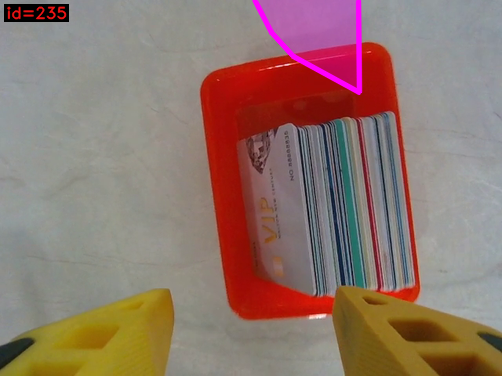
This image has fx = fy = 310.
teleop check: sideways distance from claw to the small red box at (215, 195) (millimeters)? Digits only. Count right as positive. -18
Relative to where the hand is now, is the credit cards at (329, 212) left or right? right
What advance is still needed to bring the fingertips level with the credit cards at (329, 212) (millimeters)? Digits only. 58
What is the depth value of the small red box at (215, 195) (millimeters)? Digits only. 155
